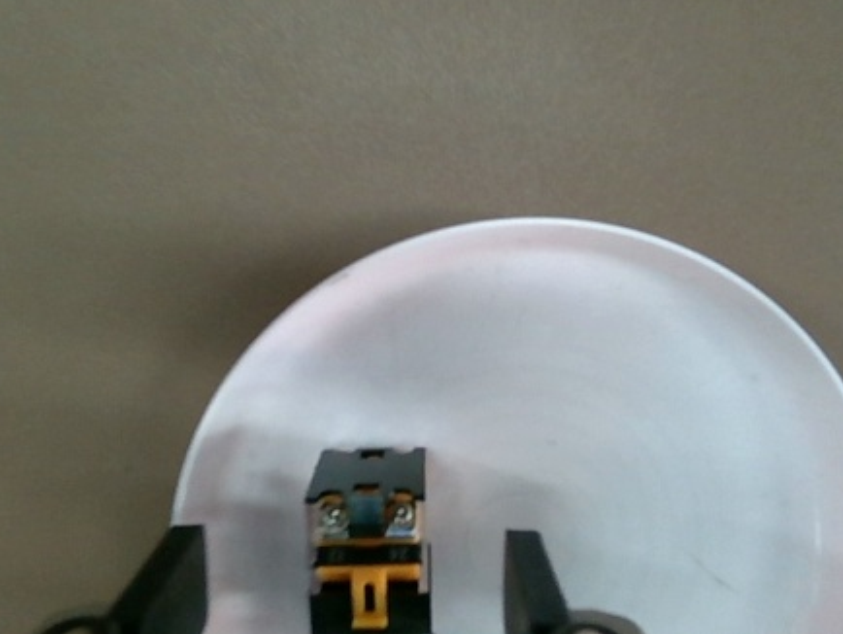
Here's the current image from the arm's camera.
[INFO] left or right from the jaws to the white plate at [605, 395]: Right.
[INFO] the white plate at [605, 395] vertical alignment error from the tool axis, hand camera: 1 inch up.
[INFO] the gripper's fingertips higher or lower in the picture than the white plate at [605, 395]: Lower.
